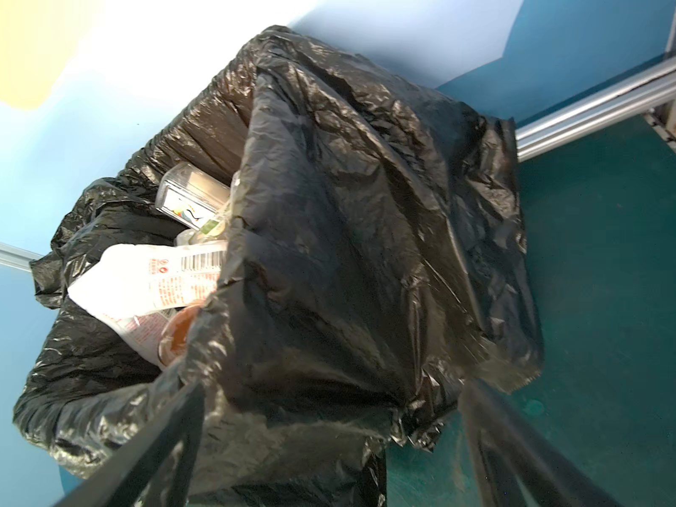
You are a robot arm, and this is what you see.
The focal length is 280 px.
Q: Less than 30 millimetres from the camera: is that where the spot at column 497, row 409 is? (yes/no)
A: No
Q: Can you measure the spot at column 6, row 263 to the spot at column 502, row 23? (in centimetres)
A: 104.0 centimetres
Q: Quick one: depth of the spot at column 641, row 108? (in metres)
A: 0.340 metres
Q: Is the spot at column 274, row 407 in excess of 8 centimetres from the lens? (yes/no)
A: Yes
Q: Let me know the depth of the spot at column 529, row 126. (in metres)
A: 0.383 metres
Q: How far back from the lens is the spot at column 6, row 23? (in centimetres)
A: 26.5 centimetres
